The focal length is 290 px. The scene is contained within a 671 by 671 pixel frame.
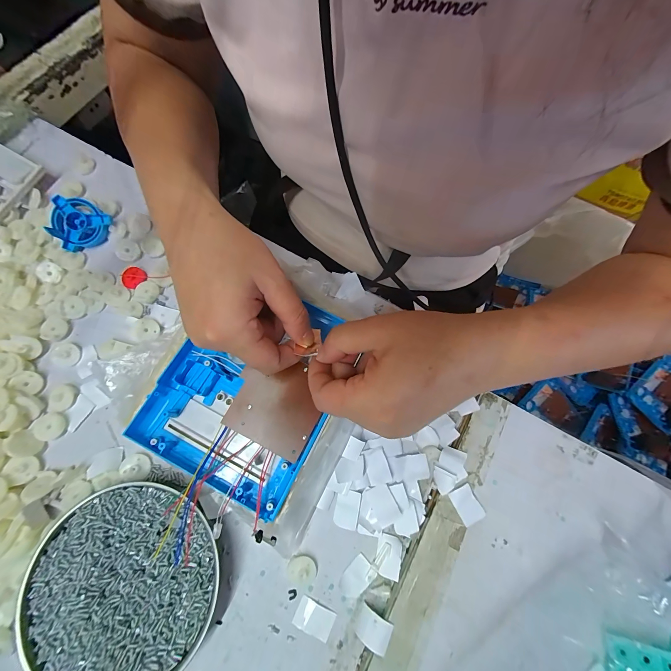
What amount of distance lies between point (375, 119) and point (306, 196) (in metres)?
0.175

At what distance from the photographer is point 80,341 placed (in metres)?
0.284

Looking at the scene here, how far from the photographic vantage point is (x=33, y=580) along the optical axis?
21.0 centimetres

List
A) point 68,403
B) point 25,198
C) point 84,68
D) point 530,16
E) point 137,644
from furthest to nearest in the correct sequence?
point 84,68 → point 25,198 → point 68,403 → point 137,644 → point 530,16

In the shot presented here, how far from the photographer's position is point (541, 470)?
0.255 m

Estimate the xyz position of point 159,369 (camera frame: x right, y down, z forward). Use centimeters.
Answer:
(-14.6, 2.8, 24.0)

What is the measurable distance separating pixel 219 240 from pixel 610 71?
0.198 m

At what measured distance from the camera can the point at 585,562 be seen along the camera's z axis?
0.234 m

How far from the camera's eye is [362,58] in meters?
0.169

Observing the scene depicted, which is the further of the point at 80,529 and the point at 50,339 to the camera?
the point at 50,339

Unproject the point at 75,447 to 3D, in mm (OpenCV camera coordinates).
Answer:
(-230, 100, 257)

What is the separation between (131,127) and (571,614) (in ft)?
1.676

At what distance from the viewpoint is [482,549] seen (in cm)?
23.8

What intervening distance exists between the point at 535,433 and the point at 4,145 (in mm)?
652

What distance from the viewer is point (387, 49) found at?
15.7 centimetres

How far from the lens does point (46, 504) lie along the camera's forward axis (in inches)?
9.38

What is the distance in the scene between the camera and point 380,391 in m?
0.160

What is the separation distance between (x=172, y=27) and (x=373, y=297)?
0.269 meters

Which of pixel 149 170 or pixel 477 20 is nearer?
pixel 477 20

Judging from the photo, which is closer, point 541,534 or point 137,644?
point 137,644

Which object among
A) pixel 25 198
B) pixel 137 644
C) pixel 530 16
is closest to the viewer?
pixel 530 16

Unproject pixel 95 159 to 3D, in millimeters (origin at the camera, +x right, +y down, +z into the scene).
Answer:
(-285, -208, 344)

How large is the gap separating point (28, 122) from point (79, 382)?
34.4 cm
